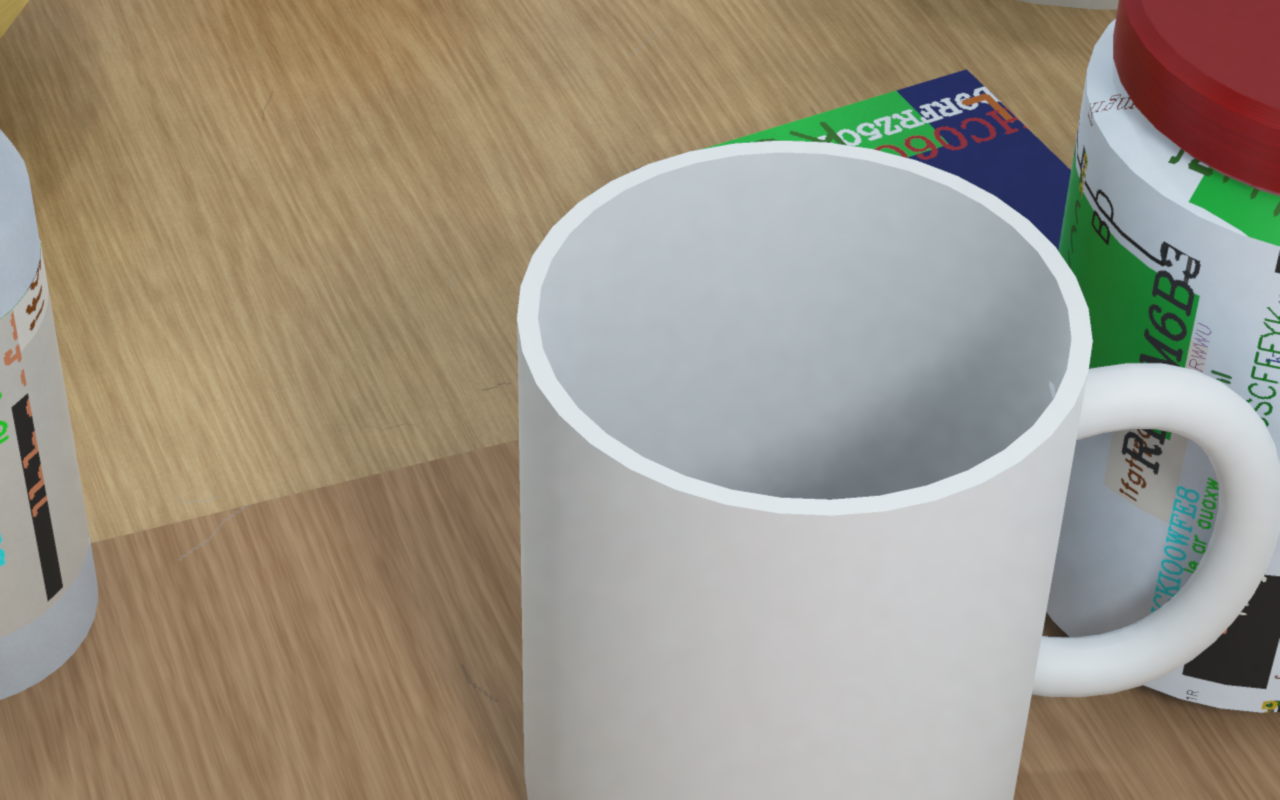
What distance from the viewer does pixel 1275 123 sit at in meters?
0.393

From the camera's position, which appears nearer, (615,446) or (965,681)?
(615,446)

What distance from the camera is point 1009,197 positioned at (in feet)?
1.774

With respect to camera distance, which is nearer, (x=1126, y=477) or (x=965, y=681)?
(x=965, y=681)

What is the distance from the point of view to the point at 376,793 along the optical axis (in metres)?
0.457

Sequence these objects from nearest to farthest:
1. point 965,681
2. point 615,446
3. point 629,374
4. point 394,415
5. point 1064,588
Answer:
point 615,446 < point 965,681 < point 629,374 < point 1064,588 < point 394,415

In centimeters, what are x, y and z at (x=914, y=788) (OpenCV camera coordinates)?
(4.2, 5.9, 40.9)

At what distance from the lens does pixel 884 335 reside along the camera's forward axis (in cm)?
44.3

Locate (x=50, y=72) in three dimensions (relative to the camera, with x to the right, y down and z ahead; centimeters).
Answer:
(-13.5, -7.5, 61.5)

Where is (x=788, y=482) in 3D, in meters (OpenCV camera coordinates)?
(0.026, 0.014, 0.471)

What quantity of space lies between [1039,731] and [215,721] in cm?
14.4

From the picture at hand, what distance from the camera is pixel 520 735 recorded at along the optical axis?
46.8cm

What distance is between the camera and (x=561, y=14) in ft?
2.086

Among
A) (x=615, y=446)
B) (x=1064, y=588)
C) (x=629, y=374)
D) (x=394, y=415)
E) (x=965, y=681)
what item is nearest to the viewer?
(x=615, y=446)

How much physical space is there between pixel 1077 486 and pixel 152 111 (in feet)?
0.813

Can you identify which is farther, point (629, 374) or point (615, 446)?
point (629, 374)

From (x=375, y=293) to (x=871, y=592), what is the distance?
210mm

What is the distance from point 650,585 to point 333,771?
10.3 cm

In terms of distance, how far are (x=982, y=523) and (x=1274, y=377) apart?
6.9cm

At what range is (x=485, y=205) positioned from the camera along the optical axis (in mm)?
582

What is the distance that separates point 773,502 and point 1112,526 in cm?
11.0

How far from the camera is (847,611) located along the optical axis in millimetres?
376

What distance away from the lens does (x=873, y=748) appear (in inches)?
15.67
